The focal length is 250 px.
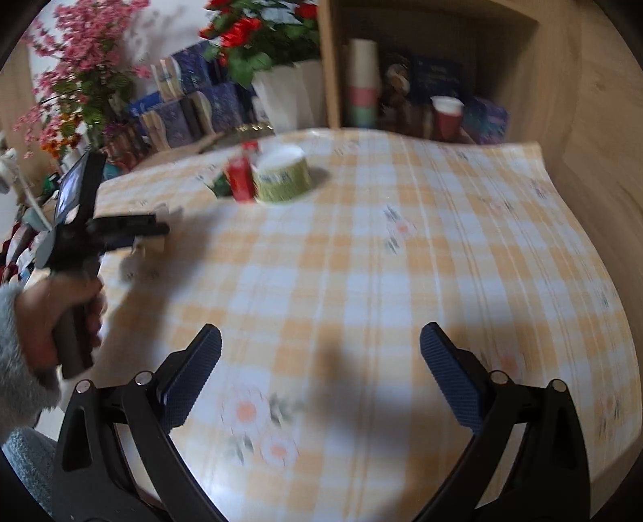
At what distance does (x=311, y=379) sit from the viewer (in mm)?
170

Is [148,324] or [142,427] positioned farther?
[148,324]

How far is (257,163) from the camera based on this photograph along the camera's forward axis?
0.303 meters

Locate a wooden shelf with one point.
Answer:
[443, 47]

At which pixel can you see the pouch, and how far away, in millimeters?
(154, 245), 270 millimeters

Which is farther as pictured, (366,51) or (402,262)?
(366,51)

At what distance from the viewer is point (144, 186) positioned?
1.436 feet

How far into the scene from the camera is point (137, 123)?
0.633m

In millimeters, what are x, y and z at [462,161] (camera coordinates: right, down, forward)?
(255, -179, 374)

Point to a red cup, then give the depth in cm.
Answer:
[447, 116], 40.4 cm

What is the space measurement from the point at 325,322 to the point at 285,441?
0.102 m

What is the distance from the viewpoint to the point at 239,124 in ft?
2.181

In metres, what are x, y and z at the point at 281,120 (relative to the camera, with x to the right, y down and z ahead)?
(-0.087, -0.301, 0.470)

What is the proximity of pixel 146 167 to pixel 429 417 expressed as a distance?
35.73 inches

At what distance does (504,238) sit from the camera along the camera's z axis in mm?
243

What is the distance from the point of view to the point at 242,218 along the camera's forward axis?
307mm

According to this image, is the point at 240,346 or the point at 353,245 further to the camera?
the point at 353,245

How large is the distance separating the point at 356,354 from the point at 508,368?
0.439 feet

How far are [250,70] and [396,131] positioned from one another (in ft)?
1.126

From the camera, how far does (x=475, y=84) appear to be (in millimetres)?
504
